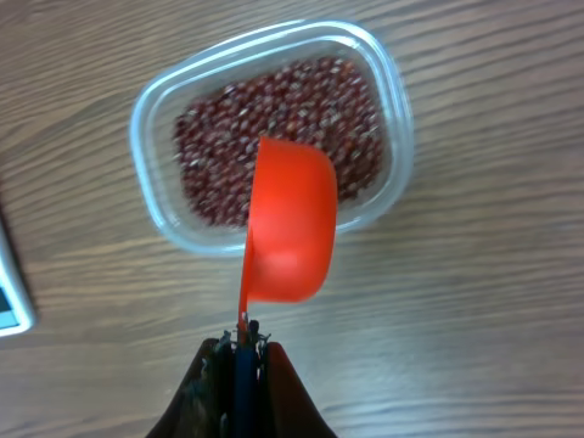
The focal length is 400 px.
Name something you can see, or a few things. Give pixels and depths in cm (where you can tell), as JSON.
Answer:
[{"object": "clear tub", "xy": [400, 122]}, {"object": "beans", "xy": [223, 146], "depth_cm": 26.0}, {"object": "red scoop", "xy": [291, 231], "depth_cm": 11.9}]

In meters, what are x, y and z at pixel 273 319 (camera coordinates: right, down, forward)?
(-0.016, 0.081, 0.318)

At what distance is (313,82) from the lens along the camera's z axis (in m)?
0.247

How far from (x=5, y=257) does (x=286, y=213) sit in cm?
33.0

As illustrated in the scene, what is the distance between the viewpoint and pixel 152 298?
1.086ft

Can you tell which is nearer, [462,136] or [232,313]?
[462,136]

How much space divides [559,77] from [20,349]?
1.624ft

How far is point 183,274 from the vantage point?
323 millimetres

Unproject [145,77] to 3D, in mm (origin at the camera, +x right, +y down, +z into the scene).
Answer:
(-115, -111, 298)

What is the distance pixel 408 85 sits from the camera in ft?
0.902

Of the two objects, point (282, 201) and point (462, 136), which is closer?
point (282, 201)

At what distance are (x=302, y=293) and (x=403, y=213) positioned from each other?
0.183 metres

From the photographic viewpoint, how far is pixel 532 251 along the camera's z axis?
0.283m

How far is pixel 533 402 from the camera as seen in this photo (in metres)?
0.301

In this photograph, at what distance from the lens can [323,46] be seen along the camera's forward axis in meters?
0.229

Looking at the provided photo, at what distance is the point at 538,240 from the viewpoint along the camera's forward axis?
0.281 metres

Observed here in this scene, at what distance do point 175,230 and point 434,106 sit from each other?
0.625 ft

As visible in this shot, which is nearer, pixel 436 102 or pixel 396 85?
pixel 396 85
